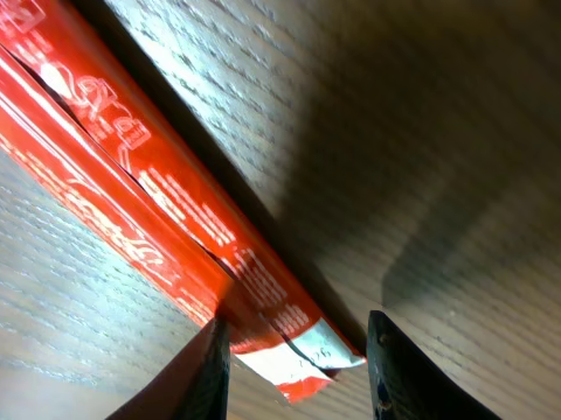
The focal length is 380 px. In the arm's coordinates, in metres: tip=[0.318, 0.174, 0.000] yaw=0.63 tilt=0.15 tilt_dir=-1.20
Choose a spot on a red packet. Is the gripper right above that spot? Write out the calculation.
Red packet: at (19, 64)
Where the gripper would land: (290, 328)
Offset right in the picture ≈ -0.044 m
Offset up in the picture ≈ 0.067 m
Picture right, in the arm's axes = (cos(yaw), sin(yaw)) = (cos(0.63), sin(0.63)) = (0.808, 0.589)
Picture up, in the arm's axes = (-sin(yaw), cos(yaw)) = (-0.589, 0.808)
Move = offset right · picture right + offset up · picture up = -0.044 · (0.808, 0.589) + 0.067 · (-0.589, 0.808) = (-0.075, 0.028) m
New position = tip + move = (0.318, 0.174) + (-0.075, 0.028) = (0.243, 0.202) m
Distance to move = √((-0.075)² + 0.028²) = 0.080 m
Lined up (within 0.02 m)? 0.080 ≥ 0.02, so no
